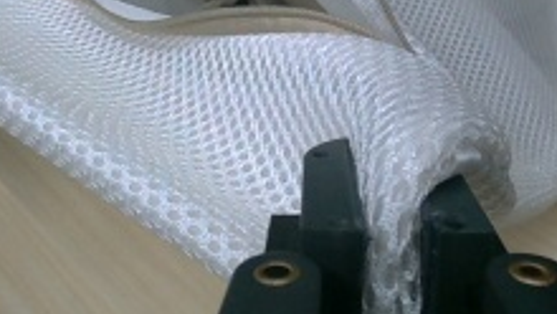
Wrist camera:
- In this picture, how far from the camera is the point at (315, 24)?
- 6.4 inches
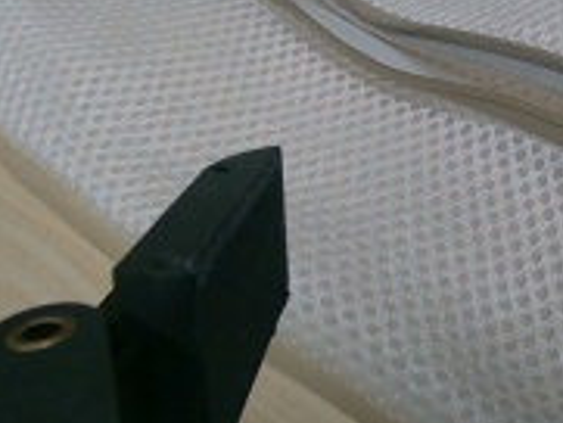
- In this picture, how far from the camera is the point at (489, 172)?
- 5.8 inches
